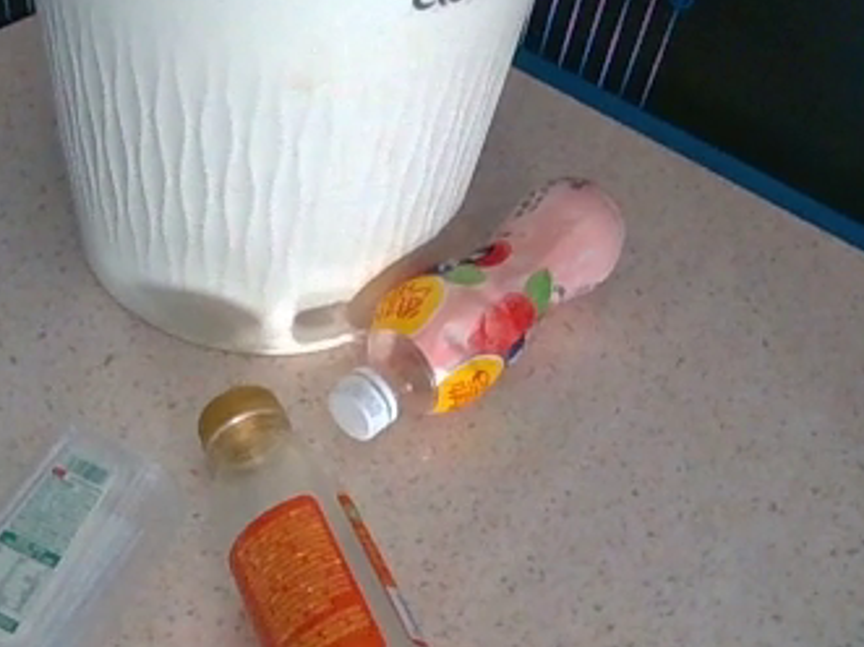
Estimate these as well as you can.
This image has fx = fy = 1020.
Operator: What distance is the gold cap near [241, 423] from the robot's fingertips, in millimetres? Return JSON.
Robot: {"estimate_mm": 376}
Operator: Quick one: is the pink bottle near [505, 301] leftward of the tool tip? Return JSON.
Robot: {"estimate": false}
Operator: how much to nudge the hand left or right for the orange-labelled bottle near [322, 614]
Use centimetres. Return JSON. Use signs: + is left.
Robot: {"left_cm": 3.9}
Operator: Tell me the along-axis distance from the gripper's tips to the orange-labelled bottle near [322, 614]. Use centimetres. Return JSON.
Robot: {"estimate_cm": 20.0}
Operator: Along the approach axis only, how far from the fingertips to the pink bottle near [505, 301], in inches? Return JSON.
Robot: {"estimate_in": 14.4}
